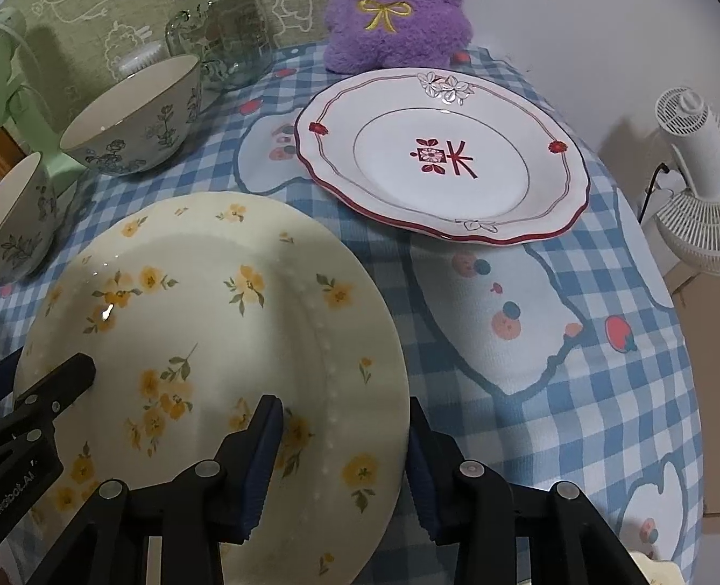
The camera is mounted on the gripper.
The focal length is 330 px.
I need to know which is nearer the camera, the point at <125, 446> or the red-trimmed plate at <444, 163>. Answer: point at <125, 446>
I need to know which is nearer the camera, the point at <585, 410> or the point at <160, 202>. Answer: point at <585, 410>
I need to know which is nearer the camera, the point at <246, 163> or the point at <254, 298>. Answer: point at <254, 298>
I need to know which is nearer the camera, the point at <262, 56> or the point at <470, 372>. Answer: point at <470, 372>
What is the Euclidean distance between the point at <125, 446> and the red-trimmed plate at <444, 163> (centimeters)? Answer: 23.7
